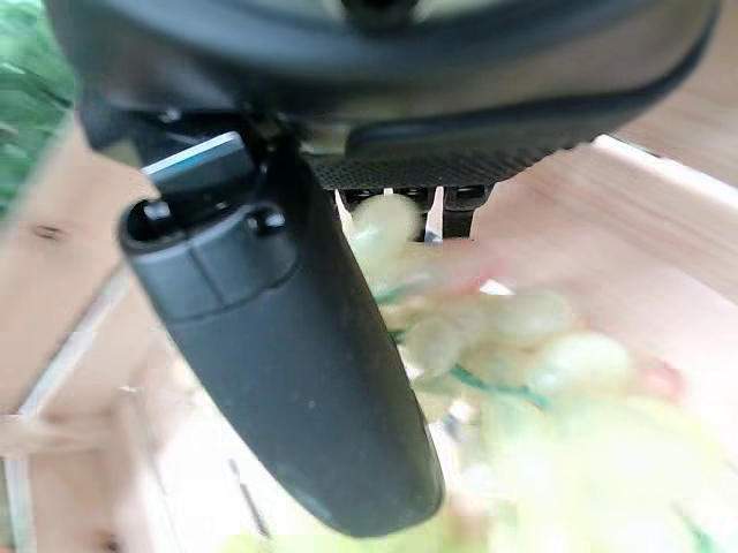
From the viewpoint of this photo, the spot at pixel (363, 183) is 3 inches away.
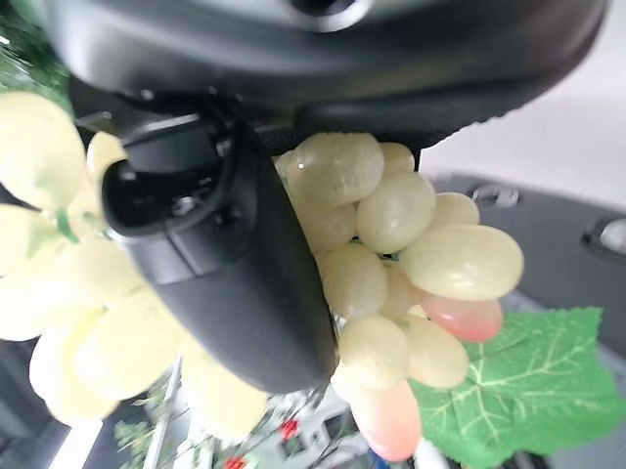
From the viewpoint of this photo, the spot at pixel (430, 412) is 5 inches away.
